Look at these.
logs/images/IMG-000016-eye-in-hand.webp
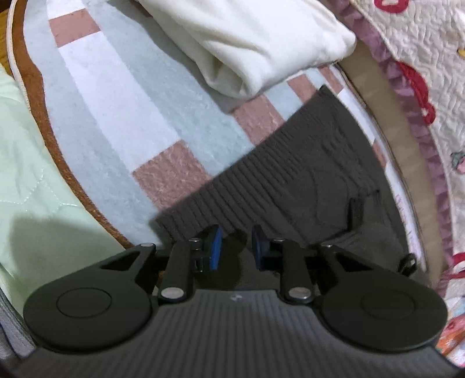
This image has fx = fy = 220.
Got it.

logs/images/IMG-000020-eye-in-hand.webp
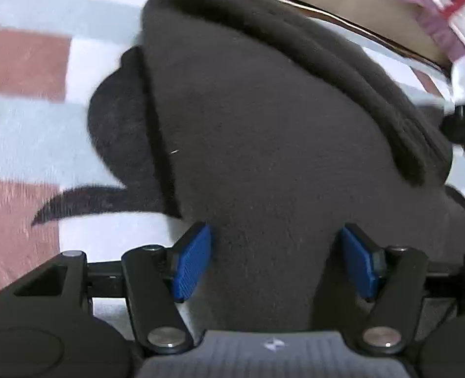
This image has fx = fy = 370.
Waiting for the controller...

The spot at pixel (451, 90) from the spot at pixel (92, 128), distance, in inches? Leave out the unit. 28.1
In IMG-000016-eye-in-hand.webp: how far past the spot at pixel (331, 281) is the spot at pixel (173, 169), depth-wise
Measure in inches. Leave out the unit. 4.3
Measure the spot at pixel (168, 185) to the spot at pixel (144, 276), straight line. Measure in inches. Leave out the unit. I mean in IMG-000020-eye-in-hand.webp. 6.4
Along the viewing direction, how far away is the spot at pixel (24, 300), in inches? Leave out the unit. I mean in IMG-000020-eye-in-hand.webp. 2.9
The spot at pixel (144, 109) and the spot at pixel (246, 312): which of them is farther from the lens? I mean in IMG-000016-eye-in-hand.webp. spot at pixel (144, 109)
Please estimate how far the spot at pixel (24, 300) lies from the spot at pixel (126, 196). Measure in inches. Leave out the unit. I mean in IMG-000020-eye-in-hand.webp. 6.4
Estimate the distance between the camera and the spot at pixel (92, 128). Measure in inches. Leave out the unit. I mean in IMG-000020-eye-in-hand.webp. 9.8
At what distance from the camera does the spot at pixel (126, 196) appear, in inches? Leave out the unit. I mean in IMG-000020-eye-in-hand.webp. 9.2
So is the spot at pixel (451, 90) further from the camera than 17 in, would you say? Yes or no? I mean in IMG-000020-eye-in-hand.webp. Yes
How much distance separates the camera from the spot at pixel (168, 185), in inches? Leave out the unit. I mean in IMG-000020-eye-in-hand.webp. 9.8
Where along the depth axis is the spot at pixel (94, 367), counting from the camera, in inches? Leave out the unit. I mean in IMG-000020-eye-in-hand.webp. 2.3
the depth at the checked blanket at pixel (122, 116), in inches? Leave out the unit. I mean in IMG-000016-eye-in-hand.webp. 6.6
